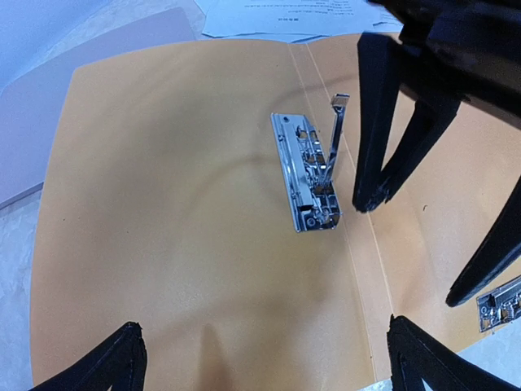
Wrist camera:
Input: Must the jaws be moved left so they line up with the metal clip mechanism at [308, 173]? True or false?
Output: False
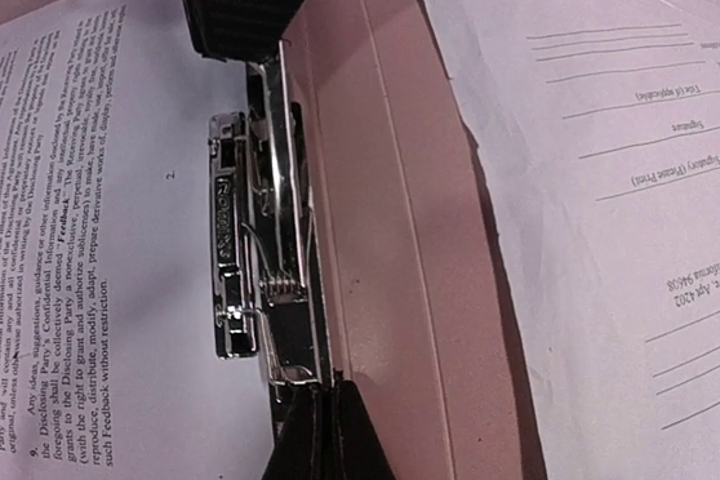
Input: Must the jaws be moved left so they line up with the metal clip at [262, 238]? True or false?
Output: True
